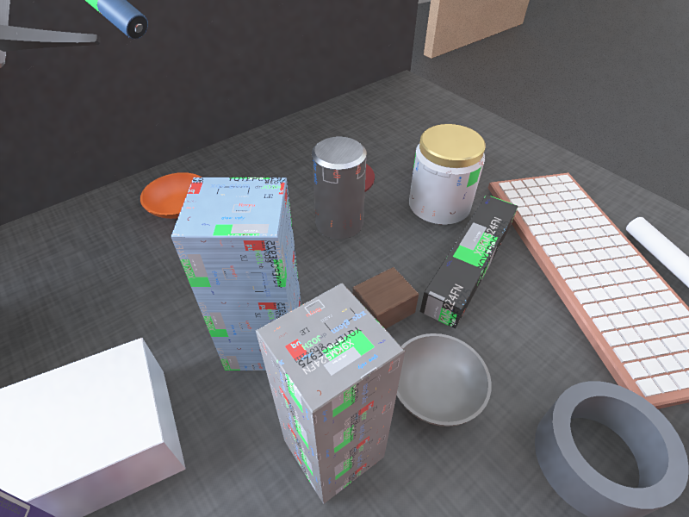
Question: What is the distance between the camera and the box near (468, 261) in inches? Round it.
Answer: 20

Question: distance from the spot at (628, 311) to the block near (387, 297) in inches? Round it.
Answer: 11

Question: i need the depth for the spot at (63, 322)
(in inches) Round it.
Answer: 20

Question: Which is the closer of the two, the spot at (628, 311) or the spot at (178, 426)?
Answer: spot at (178, 426)

